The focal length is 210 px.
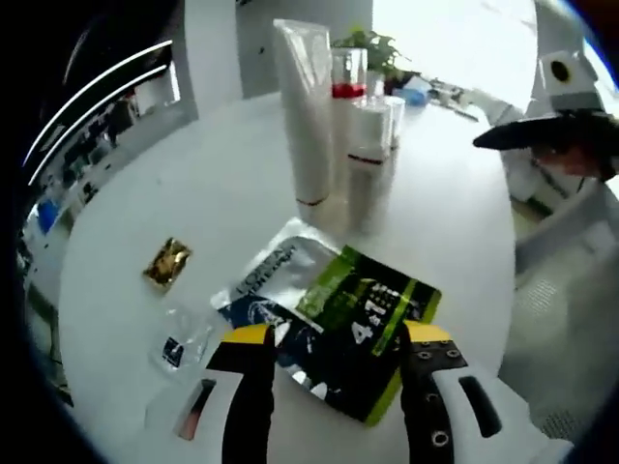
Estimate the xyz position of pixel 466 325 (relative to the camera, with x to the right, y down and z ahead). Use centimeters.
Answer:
(11.4, 7.3, 13.1)

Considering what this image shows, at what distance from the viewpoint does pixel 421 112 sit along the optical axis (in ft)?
1.874

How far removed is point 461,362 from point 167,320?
0.732 feet

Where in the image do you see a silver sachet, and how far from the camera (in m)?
(266,275), 0.168 m

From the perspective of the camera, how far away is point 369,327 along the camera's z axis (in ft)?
0.455

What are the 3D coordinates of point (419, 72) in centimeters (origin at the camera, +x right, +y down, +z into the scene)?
(49.5, -91.4, 77.0)

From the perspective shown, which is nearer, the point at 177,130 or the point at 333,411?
the point at 333,411

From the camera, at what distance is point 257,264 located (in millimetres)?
178

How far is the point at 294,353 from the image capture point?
12.6cm

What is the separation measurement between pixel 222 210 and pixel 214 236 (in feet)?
0.148

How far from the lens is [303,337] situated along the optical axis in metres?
0.134

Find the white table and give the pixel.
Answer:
(193, 183)

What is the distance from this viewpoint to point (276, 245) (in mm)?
192

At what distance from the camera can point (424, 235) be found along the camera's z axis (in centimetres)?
19.8

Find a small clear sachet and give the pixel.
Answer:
(179, 343)

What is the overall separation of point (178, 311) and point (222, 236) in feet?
0.314

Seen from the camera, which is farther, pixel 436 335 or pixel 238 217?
pixel 238 217

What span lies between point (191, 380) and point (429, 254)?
241 mm

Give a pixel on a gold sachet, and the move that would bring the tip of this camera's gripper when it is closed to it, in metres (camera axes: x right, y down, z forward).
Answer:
(165, 263), offset (-0.186, -0.021, 0.055)

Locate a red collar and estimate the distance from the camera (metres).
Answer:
(346, 86), 0.140 metres

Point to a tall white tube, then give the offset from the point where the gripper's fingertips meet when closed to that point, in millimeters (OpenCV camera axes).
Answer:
(305,106), offset (-14, -138, -8)

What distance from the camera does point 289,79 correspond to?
99 mm

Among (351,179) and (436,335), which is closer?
(436,335)
